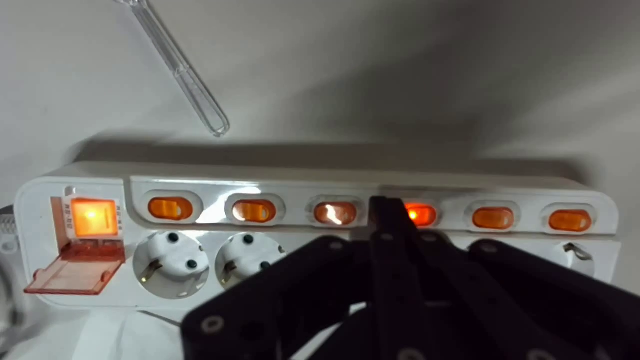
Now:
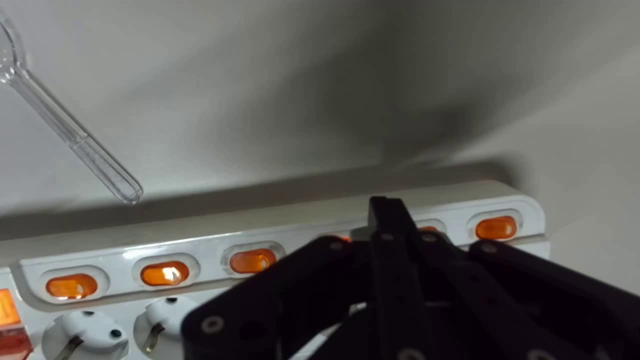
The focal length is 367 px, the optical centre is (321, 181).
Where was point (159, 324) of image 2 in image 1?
[232, 262]
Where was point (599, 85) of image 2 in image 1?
out of view
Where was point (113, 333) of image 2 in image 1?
[189, 263]
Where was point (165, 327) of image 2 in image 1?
[237, 266]
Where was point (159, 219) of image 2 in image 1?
[245, 165]
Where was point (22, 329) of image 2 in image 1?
[118, 241]
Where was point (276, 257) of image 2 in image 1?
[357, 212]
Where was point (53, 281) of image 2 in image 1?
[156, 200]
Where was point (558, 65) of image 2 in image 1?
out of view
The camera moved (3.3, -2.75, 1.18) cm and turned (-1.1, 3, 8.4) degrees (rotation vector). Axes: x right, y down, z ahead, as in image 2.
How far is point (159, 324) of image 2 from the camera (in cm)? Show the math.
In image 1: (232, 262)
Lens distortion: small
Without the rotation = (232, 262) rotated by (1.1, -3, -8.4) degrees = (224, 269)
Disparity in x = 224 − 159 = 65 px
Pixels from centre = 224 − 321 = -97 px
Depth = (focal length × move right − pixels from centre × move ahead) ÷ disparity = (367 × 3.3 − (-97) × 1.18) ÷ 65 = (1211.1 − (-114.46)) ÷ 65 = 1325.56 ÷ 65 = 20.4 cm
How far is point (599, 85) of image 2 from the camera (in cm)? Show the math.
In image 1: out of view, so can't triangulate
Depth ≈ 21.6 cm
